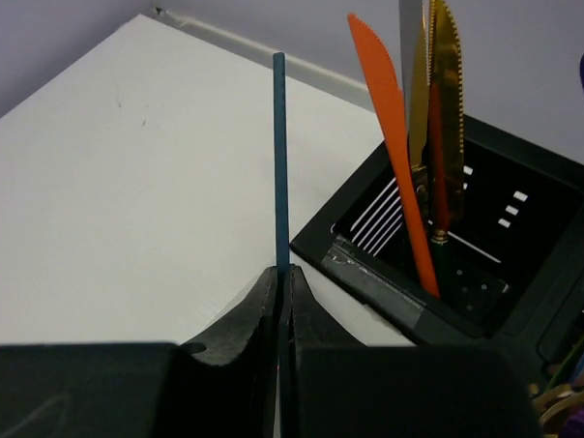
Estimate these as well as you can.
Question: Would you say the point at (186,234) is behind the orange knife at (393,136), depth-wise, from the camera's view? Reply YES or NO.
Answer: YES

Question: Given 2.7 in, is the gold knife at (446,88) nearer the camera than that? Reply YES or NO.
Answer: NO

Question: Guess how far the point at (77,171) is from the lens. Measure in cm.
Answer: Approx. 39.4 cm

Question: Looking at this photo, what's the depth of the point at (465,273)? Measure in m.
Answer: Approx. 0.247 m

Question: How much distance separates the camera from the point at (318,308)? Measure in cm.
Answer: Approx. 10.1 cm

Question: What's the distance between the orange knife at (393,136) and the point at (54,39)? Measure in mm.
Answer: Approx. 513 mm

